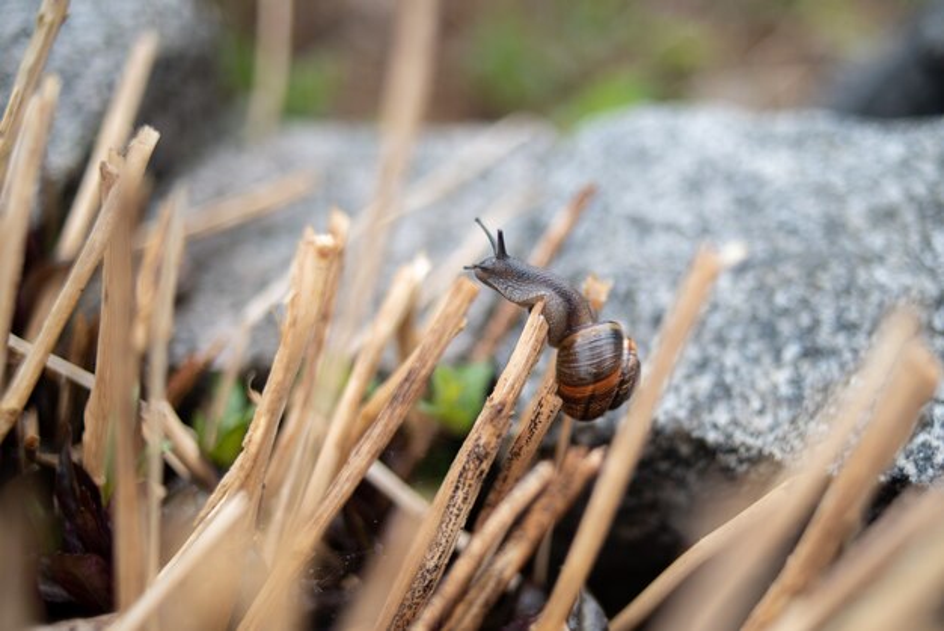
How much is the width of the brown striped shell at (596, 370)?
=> 1.8 centimetres
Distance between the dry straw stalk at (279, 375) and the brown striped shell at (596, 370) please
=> 5.6 centimetres
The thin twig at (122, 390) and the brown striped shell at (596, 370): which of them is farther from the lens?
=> the brown striped shell
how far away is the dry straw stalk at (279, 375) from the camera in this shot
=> 22.1 centimetres
